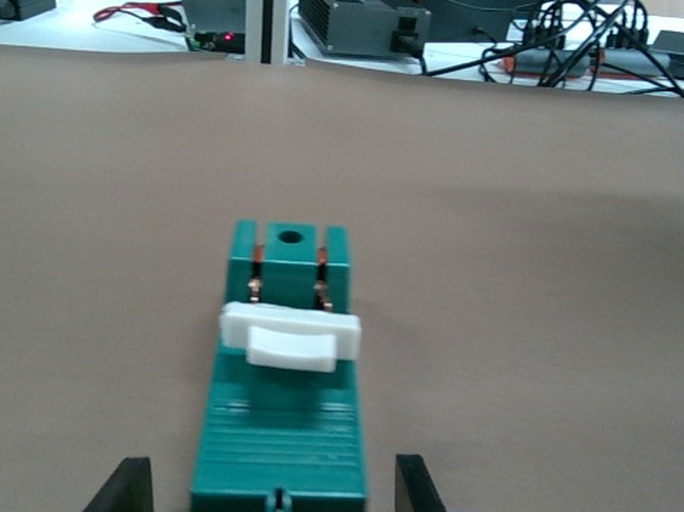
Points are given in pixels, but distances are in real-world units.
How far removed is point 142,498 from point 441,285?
0.535ft

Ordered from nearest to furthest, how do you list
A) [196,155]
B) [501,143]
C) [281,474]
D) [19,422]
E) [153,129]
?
[281,474], [19,422], [196,155], [153,129], [501,143]

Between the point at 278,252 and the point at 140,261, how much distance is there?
3.90 inches

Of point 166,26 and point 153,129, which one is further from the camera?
point 166,26

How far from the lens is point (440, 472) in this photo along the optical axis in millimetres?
174

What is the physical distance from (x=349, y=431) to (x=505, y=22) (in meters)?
0.769

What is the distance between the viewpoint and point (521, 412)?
200mm

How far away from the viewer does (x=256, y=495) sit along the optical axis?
0.125m

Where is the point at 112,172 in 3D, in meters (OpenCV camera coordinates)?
(-0.136, -0.050, 0.321)

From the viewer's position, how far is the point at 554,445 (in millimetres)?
189

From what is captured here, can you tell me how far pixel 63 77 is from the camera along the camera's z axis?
0.460 meters

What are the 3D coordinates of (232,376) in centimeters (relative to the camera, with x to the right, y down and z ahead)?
(-3.1, 3.4, 15.4)

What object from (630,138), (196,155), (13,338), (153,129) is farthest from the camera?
(630,138)

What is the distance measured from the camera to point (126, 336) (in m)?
0.207

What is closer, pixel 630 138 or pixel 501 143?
pixel 501 143

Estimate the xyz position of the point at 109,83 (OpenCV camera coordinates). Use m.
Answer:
(-0.196, -0.145, 0.458)

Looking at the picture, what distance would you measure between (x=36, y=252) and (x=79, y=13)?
0.581m

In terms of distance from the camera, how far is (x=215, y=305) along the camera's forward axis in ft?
0.754

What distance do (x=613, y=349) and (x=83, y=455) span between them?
8.13 inches

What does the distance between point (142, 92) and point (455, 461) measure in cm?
39.2

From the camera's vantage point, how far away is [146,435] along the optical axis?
0.561 feet

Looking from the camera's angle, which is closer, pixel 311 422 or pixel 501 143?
pixel 311 422

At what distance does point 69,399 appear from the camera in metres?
0.179
